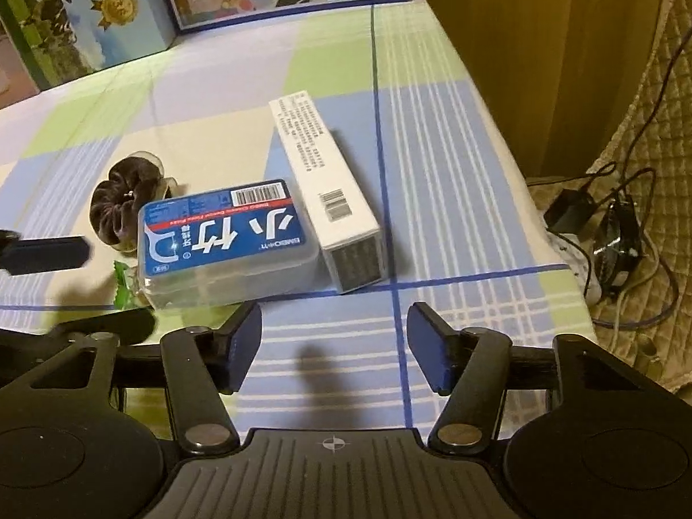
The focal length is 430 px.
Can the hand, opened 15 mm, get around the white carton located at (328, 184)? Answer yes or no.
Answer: no
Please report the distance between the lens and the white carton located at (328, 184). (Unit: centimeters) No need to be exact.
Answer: ~21 cm
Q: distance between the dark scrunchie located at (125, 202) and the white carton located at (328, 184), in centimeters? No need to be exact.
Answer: ~13 cm
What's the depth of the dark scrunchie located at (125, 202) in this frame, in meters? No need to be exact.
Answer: ~0.24 m
